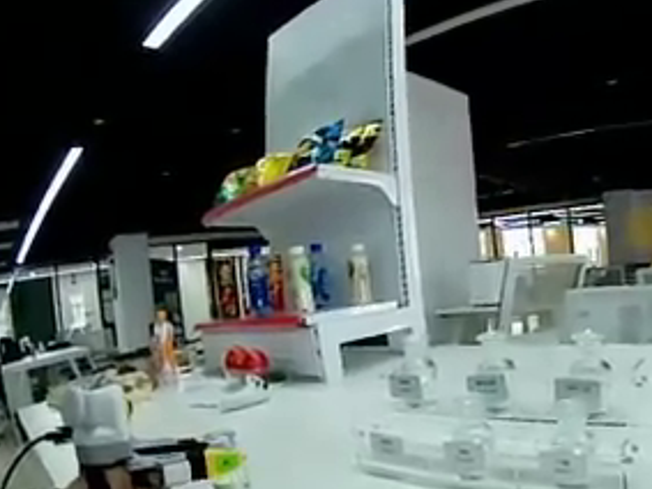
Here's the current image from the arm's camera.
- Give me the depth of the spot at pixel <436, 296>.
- 3.36 m
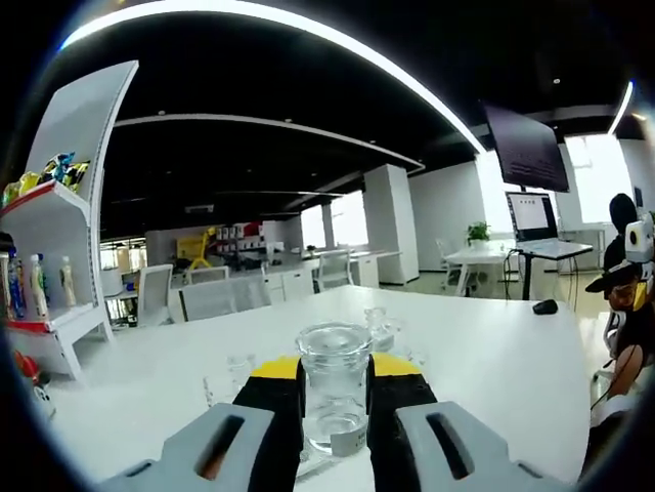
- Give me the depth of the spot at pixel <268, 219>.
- 5.83 m
